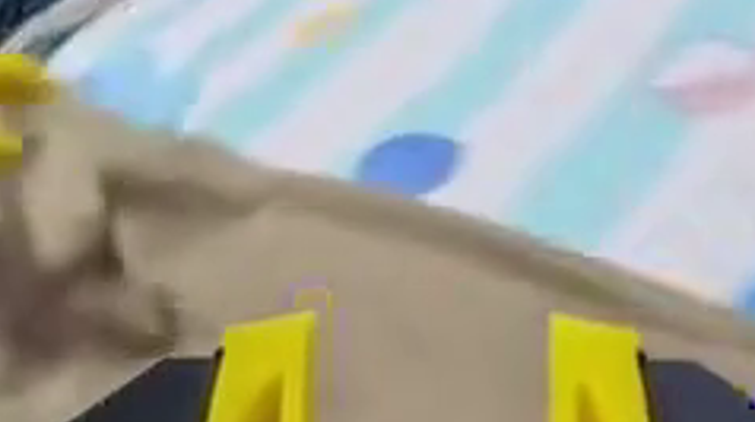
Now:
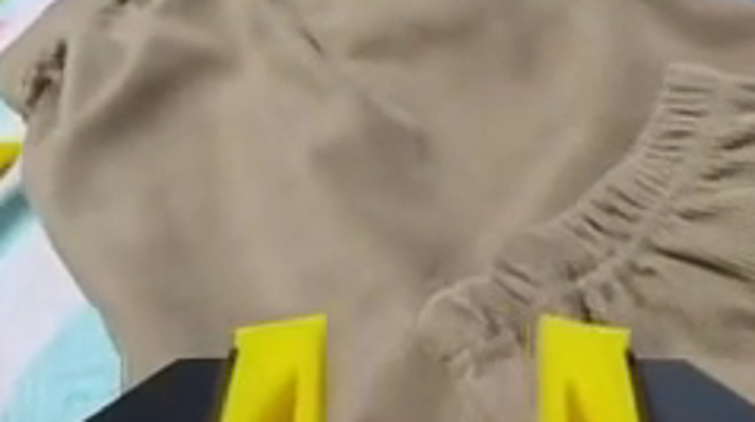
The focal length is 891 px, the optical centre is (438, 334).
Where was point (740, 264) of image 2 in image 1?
hidden
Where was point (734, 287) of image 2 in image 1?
out of view
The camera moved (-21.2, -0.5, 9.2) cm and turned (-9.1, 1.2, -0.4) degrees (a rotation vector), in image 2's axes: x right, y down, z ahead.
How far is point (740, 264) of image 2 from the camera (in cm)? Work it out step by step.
Same point in image 1: hidden, so can't triangulate
Depth by eye ≈ 28.4 cm
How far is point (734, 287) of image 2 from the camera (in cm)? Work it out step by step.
Same point in image 1: out of view, so can't triangulate
Depth by eye ≈ 28.6 cm
